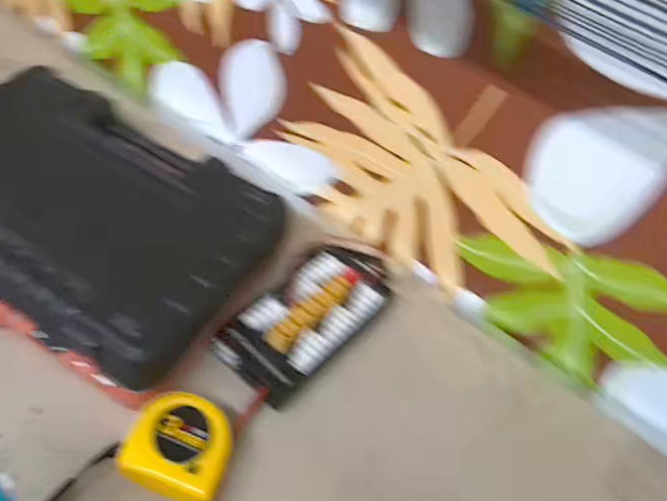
<question>To slide the yellow tape measure to the nearest side edge of the photo, which way should it move, left or right?</question>
<answer>left</answer>
<question>If the camera swivels sideways, in which direction, left or right, is the yellow tape measure lost before it is ever centred?</question>
<answer>right</answer>
